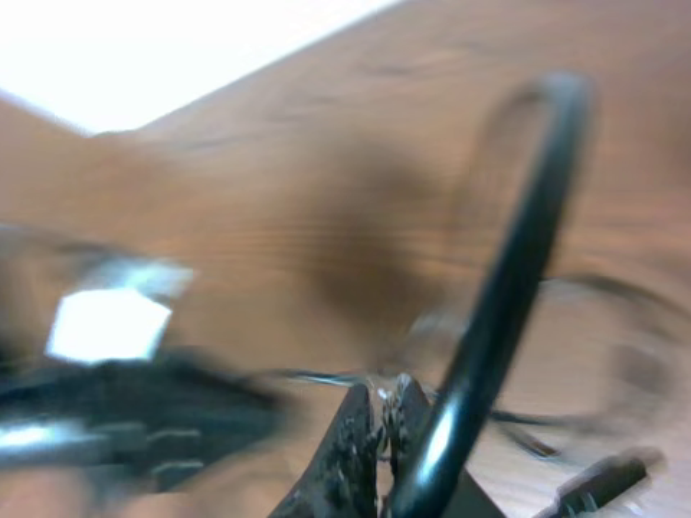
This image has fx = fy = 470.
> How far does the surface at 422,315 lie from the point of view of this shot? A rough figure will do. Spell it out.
Thirty-eight centimetres
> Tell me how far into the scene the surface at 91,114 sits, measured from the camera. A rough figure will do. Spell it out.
Ninety-three centimetres
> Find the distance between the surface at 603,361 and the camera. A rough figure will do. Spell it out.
Twenty-nine centimetres
